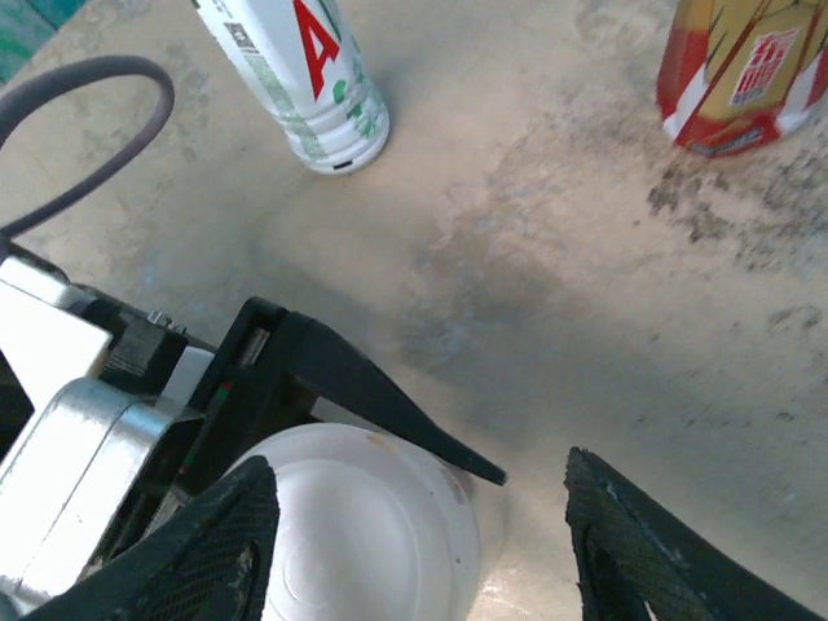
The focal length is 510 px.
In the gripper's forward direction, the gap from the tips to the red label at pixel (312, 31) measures 21 centimeters.
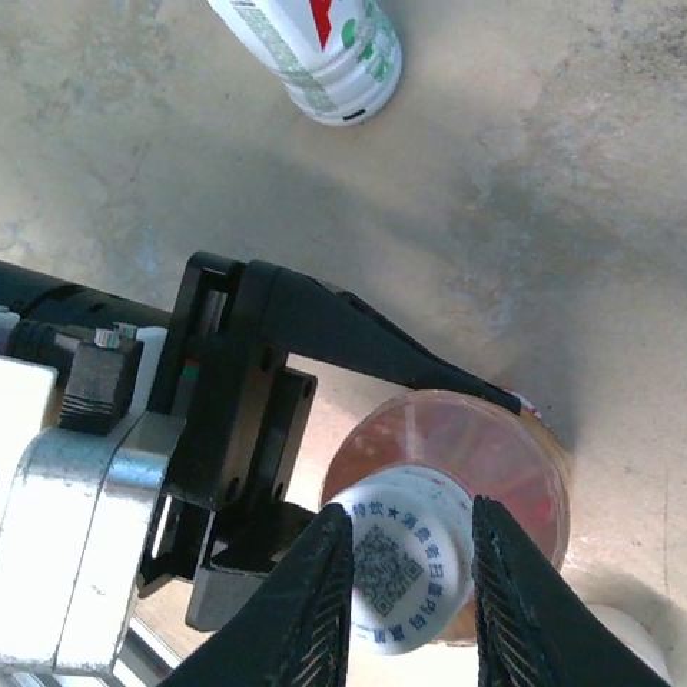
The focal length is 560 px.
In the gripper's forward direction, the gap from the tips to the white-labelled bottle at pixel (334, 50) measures 22 centimeters.
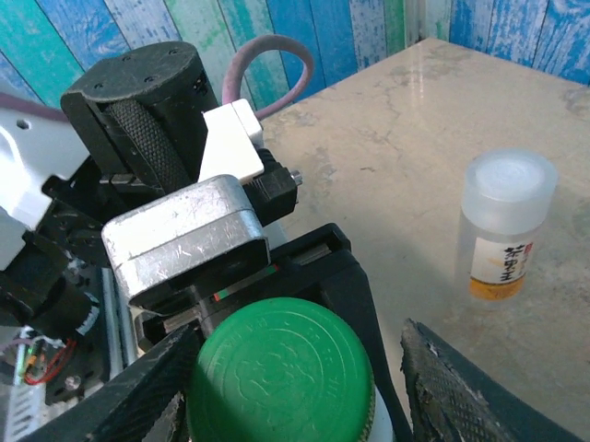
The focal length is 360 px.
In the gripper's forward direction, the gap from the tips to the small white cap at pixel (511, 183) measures 16 centimeters.
